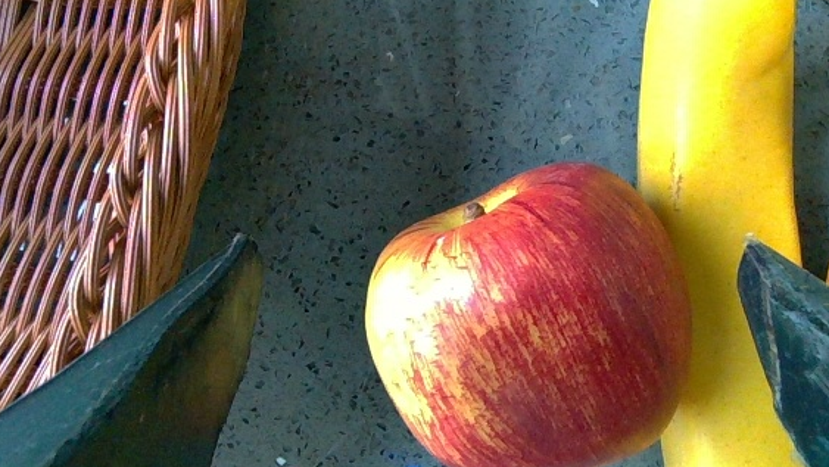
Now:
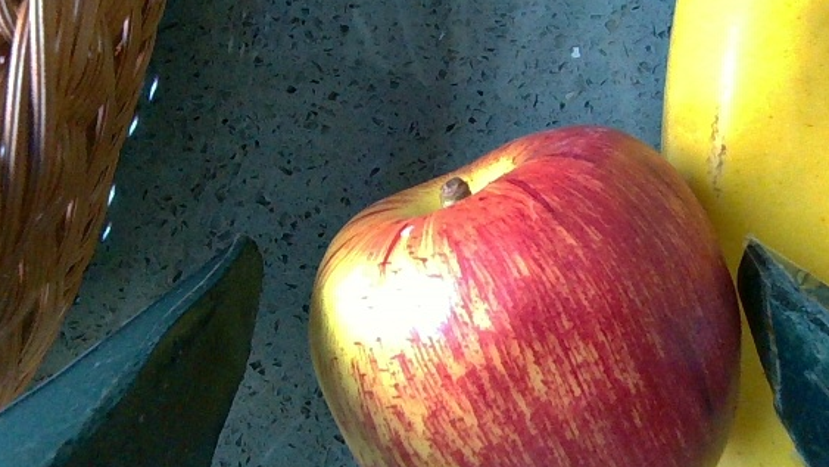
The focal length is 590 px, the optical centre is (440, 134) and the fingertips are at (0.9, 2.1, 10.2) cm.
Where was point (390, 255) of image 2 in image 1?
[430, 256]
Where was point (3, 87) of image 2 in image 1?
[159, 140]
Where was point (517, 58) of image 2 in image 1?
[519, 109]
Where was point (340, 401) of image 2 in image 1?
[394, 365]
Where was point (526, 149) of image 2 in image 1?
[526, 180]
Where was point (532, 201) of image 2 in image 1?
[529, 214]
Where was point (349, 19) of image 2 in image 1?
[383, 81]
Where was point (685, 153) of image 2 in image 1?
[652, 182]
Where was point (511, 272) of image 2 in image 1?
[515, 262]
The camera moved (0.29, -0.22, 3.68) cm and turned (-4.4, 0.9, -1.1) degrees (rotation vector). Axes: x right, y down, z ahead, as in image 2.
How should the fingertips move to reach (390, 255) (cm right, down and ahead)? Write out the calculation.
Same point in image 1: (430, 256)
Lens distortion: small
Without the rotation = (430, 256) rotated by (4.4, -0.9, 1.1) degrees = (419, 209)
Shift in y = 209 - 255 = -46 px
Pixels from centre = 209 - 134 = 75 px
Depth = (focal length * move down - pixels from centre * move ahead) / shift = (590 * (-0.22) - 75 * 3.68) / (-46) = (-129.8 - 276) / (-46) = -405.8 / (-46) = 8.8 cm
Right of the camera = (x - centre x) * depth / focal length = (390 - 440) * 8.8 / 590 = -0.7 cm
Down from the camera = (y - centre y) * depth / focal length = (255 - 134) * 8.8 / 590 = 1.8 cm
Offset = (right, down, depth) - fingertips = (-0.7, 1.8, 8.8) - (0.9, 2.1, 10.2) = (-1.6, -0.3, -1.4) cm
Between the fingers? yes
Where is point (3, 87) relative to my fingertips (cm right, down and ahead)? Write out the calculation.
Same point in image 1: (159, 140)
Lens distortion: small
Without the rotation = (159, 140) rotated by (4.4, -0.9, 1.1) degrees = (147, 89)
Shift in x = 147 - 3 = 144 px
Pixels from centre = 147 - 440 = -293 px
Depth = (focal length * move right - pixels from centre * move ahead) / shift = (590 * 0.29 - (-293) * 3.68) / 144 = (171.1 - (-1078.24)) / 144 = 1249.34 / 144 = 8.7 cm
Right of the camera = (x - centre x) * depth / focal length = (3 - 440) * 8.7 / 590 = -6.4 cm
Down from the camera = (y - centre y) * depth / focal length = (87 - 134) * 8.7 / 590 = -0.7 cm
Offset = (right, down, depth) - fingertips = (-6.4, -0.7, 8.7) - (0.9, 2.1, 10.2) = (-7.3, -2.8, -1.5) cm
Between the fingers? no
